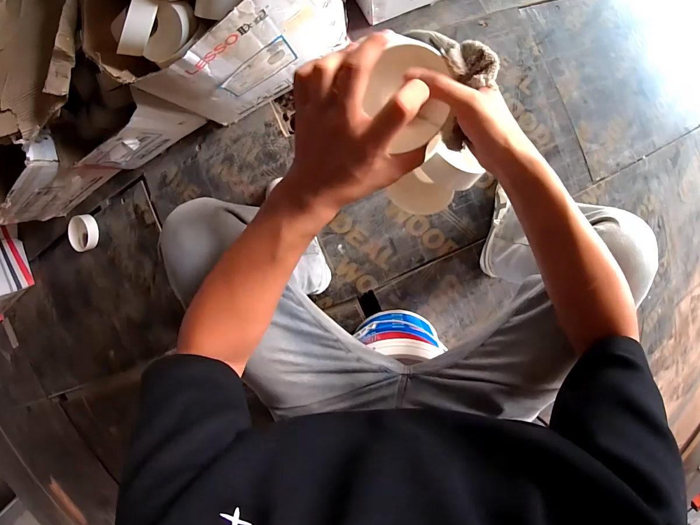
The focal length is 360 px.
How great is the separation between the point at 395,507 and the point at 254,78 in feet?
2.216

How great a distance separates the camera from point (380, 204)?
0.797 metres

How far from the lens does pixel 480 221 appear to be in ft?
2.582

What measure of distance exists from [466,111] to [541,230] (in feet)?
0.443

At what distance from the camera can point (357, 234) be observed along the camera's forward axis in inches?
32.44

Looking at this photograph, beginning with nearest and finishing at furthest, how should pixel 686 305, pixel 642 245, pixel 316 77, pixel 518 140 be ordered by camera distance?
pixel 316 77 → pixel 518 140 → pixel 642 245 → pixel 686 305

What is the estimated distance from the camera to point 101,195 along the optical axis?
0.862m

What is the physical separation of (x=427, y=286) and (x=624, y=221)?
21.02 inches

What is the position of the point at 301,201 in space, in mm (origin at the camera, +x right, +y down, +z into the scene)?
(-43, -54, 312)

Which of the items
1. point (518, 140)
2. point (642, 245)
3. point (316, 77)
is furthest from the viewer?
point (642, 245)

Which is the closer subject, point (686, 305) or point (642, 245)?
point (642, 245)

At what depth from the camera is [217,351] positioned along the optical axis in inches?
13.17

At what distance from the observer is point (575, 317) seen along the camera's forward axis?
306 millimetres

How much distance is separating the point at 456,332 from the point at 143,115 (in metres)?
0.842

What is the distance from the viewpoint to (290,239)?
32.0 centimetres

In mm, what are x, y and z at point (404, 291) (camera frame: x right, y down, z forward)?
(128, 70, 840)

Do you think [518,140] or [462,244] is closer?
[518,140]

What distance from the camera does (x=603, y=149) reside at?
2.340 ft

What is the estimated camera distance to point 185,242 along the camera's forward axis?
363 millimetres

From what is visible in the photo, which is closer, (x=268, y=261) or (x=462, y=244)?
(x=268, y=261)

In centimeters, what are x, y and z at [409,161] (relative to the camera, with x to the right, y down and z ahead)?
(5.6, -9.5, 32.6)

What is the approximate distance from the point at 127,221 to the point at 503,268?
0.962 m

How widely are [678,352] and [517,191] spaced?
3.614 feet
